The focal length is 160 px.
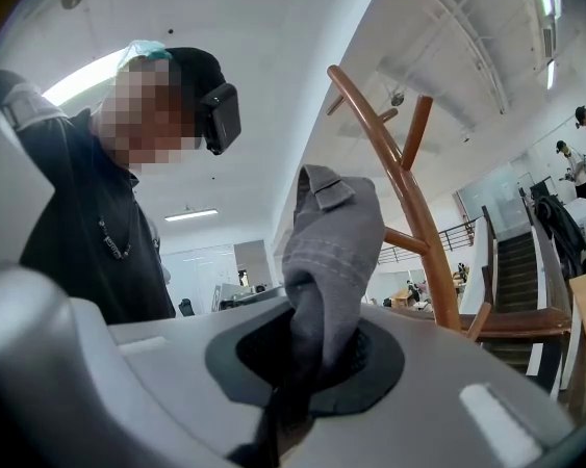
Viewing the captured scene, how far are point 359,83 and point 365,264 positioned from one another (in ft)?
3.05

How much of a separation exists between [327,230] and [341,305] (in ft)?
0.12

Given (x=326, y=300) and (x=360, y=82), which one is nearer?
(x=326, y=300)

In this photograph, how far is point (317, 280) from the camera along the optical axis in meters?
0.07

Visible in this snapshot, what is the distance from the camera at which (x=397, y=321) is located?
68mm

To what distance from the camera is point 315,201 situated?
0.09 m

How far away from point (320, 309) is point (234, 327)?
0.04 m

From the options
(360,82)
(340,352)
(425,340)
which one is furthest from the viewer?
(360,82)

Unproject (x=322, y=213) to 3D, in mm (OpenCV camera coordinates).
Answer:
(16, -11, 82)

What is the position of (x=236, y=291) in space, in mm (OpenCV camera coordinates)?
(-102, 105, 274)

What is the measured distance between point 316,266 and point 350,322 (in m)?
0.03

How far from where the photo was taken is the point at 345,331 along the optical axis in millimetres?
70

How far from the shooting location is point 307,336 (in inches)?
3.16

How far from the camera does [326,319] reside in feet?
0.24

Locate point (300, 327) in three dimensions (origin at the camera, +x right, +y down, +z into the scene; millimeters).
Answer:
(3, 51, 81)

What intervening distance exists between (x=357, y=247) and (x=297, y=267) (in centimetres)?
3.2

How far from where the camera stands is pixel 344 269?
0.07 metres

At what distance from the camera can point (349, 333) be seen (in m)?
0.07

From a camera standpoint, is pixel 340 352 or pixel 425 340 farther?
pixel 340 352

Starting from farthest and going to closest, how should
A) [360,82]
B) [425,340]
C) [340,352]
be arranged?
[360,82]
[340,352]
[425,340]

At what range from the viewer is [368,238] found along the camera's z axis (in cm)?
7.7

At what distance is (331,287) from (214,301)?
28.4 cm
